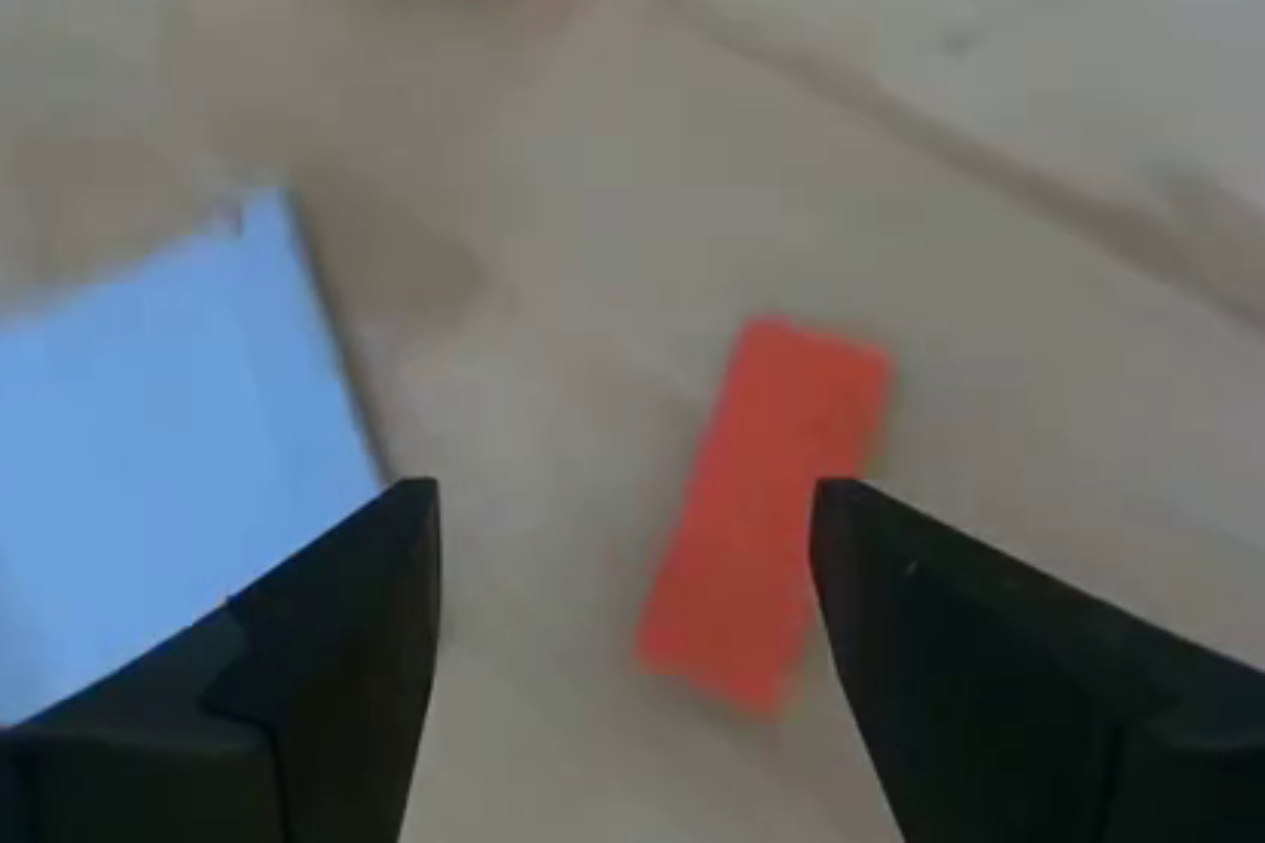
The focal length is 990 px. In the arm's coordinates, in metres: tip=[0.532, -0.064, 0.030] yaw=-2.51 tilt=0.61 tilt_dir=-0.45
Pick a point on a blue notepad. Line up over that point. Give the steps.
Blue notepad: pixel (139, 496)
Where the gripper would land: (671, 528)
Error right in the image ≈ -0.085 m
Error up in the image ≈ 0.005 m
Image right, in the arm's axes = (cos(yaw), sin(yaw)) = (cos(-2.51), sin(-2.51)) = (-0.807, -0.590)
Image up, in the arm's axes = (-sin(yaw), cos(yaw)) = (0.590, -0.807)
Move = error right × image right + error up × image up = -0.085 × (-0.807, -0.590) + 0.005 × (0.590, -0.807) = (0.072, 0.046) m
Goal = tip + move = (0.532, -0.064) + (0.072, 0.046) = (0.604, -0.018) m
Distance to move = √(0.072² + 0.046²) = 0.085 m
Lined up before the move (within 0.02 m)? 0.085 ≥ 0.02, so no
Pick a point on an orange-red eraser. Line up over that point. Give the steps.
Orange-red eraser: pixel (762, 508)
Where the gripper would land: (671, 528)
Error right in the image ≈ 0.012 m
Error up in the image ≈ 0.003 m
Image right, in the arm's axes = (cos(yaw), sin(yaw)) = (cos(-2.51), sin(-2.51)) = (-0.807, -0.590)
Image up, in the arm's axes = (-sin(yaw), cos(yaw)) = (0.590, -0.807)
Move = error right × image right + error up × image up = 0.012 × (-0.807, -0.590) + 0.003 × (0.590, -0.807) = (-0.008, -0.010) m
Goal = tip + move = (0.532, -0.064) + (-0.008, -0.010) = (0.524, -0.074) m
Distance to move = √((-0.008)² + (-0.010)²) = 0.013 m
Lined up before the move (within 0.02 m)? 0.013 < 0.02, so yes
